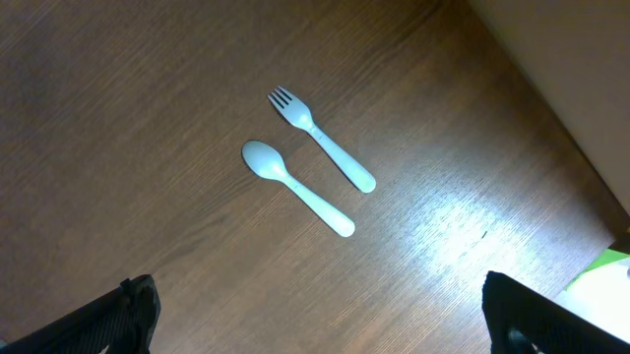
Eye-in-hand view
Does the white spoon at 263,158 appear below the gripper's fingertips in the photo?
No.
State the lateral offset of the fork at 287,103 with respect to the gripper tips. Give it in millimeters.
Best guess: 29 millimeters left.
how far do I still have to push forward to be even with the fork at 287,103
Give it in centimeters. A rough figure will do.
I'd say 28 centimeters.
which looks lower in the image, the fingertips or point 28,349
In the image, point 28,349 appears lower than the fingertips.
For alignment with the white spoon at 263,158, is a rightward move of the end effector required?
No
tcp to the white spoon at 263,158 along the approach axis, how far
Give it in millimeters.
Around 257 millimeters forward.
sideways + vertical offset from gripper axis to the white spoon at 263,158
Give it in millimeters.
Shift 56 millimeters left and 58 millimeters down.
